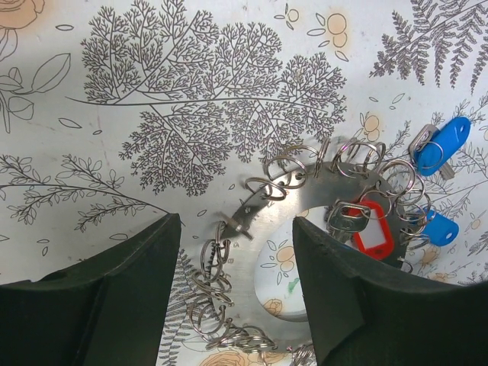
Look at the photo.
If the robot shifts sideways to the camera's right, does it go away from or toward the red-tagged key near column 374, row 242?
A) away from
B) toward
B)

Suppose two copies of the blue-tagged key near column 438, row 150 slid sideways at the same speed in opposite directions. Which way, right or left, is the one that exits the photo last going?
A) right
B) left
B)

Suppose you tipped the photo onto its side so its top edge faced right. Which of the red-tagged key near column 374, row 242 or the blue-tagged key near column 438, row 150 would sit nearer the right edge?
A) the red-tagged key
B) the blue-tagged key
B)

